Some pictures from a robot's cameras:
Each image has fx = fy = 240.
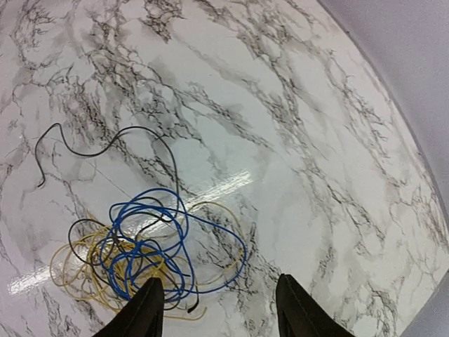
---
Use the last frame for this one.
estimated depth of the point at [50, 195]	22.4 centimetres
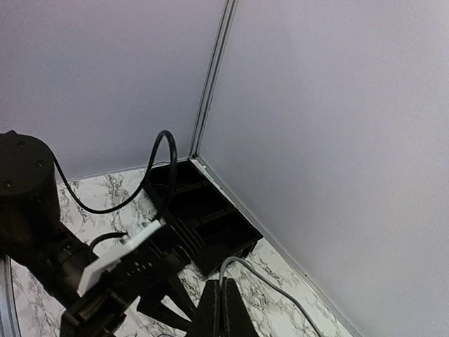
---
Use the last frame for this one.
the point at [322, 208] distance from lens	57.6 centimetres
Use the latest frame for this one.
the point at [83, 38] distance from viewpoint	53.4 centimetres
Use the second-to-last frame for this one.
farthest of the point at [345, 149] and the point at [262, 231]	the point at [345, 149]
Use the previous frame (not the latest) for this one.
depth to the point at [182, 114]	27.1 centimetres
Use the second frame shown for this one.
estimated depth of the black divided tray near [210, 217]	62.5 centimetres
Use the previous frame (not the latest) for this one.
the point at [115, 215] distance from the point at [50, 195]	8.2 centimetres
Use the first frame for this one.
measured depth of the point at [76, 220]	22.4 centimetres
